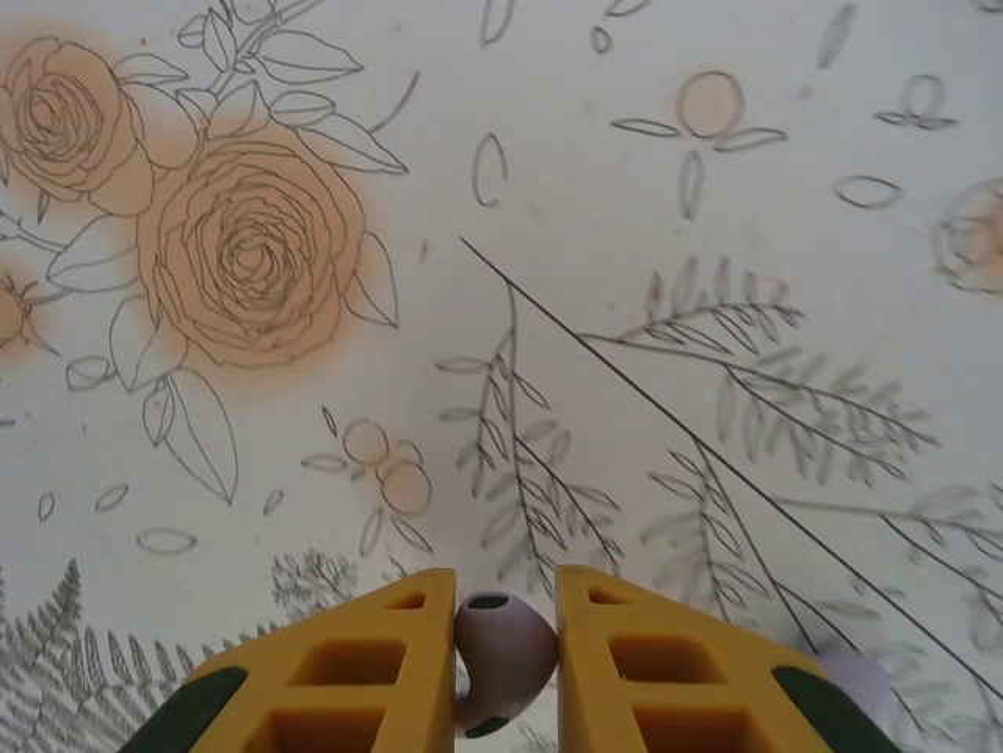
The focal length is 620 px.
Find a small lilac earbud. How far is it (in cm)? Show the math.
Position in the image: (502, 659)
Edge pixels: (506, 595), (506, 722)
Size in the image = 722 - 595 = 127 px
Actual size ~ 1.8 cm
Depth = focal length * actual size / size in the image = 620 * 1.8 / 127 = 8.8 cm
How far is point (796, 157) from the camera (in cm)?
8.9
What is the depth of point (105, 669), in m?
0.124
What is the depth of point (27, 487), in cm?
12.1
